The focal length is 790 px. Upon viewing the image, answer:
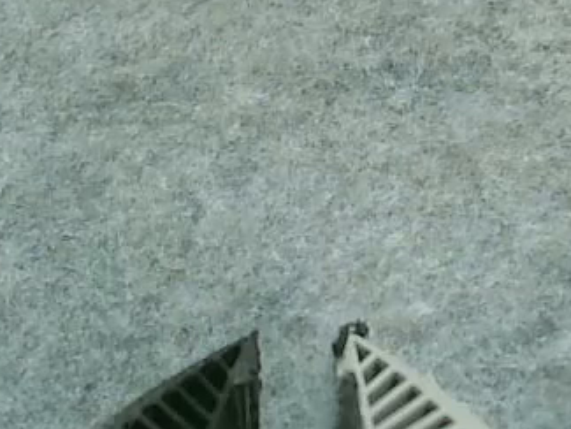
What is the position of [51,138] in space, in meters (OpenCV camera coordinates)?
(-0.066, -0.022, 0.226)

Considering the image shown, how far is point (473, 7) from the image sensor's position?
19.8 centimetres

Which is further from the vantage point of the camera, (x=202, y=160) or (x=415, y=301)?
(x=202, y=160)

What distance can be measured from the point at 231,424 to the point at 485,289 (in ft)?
0.248

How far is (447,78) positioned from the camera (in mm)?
192

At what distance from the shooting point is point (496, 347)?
0.533ft

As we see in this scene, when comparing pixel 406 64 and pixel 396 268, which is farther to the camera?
pixel 406 64

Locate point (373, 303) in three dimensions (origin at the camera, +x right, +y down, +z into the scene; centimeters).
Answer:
(1.9, 2.0, 17.4)

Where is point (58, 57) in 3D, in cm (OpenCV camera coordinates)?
(-6.8, -4.7, 23.8)

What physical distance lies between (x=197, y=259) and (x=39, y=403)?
0.170 ft

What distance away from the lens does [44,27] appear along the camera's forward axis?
24.6 centimetres

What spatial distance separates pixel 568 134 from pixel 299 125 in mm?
64

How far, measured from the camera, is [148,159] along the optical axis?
0.693 feet

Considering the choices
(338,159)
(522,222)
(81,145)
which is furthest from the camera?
(81,145)

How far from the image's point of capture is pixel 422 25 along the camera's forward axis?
20.0 centimetres

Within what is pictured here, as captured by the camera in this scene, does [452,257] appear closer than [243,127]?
Yes

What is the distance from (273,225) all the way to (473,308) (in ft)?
0.169

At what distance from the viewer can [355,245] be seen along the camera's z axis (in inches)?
7.14

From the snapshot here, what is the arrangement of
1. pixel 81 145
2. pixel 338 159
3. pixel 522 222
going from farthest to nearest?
pixel 81 145, pixel 338 159, pixel 522 222

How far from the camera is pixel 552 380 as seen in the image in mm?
156

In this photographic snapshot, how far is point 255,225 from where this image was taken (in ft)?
0.629

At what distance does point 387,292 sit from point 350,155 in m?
0.036

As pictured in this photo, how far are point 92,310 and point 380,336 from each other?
2.91 inches
